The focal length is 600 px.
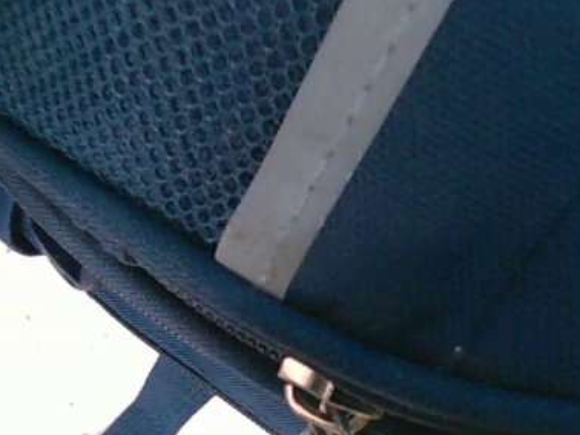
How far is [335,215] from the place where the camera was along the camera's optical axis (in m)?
0.075

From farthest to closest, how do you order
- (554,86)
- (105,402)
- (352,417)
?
(105,402) > (352,417) > (554,86)

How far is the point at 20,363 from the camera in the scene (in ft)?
0.709

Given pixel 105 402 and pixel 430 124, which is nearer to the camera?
pixel 430 124

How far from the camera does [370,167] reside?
0.072m

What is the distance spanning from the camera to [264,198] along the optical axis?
7.7 cm

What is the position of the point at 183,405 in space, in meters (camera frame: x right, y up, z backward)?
(-0.034, -0.061, -0.191)

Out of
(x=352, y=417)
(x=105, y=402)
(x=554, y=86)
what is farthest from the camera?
(x=105, y=402)

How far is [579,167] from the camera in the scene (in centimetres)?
6.4

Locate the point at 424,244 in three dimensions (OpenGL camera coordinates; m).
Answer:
(0.016, -0.003, -0.073)

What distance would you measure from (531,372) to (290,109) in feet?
0.143

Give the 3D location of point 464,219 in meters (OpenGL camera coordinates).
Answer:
(0.021, 0.000, -0.071)

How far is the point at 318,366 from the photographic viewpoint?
7.6 cm

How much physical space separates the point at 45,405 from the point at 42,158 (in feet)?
0.515

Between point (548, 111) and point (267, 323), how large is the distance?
0.042 meters

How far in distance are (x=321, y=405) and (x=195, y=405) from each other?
0.386 ft

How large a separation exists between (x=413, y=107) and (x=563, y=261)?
0.081ft

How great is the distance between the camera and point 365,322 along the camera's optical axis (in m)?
0.078

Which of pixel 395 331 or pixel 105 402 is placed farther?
pixel 105 402

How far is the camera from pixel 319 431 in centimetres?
8.6

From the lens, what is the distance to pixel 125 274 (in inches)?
3.68

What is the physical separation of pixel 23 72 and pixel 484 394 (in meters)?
0.071
